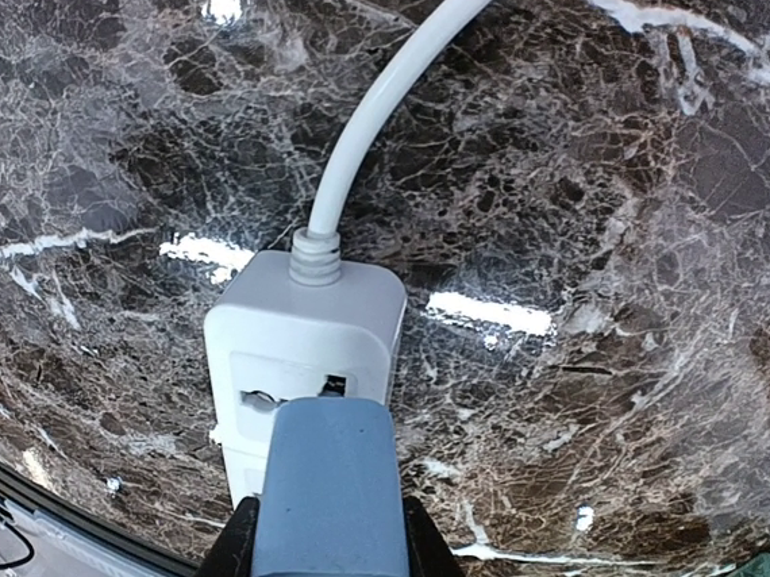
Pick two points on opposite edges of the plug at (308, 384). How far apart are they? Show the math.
Physical size ~ 4.9 cm
Edge pixels: (209, 370), (390, 397)
Apparent size = sqrt((390 - 209)**2 + (397 - 370)**2) = 183 px
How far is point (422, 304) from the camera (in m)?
0.13
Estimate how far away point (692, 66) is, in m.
0.08
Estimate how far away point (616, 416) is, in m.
0.13
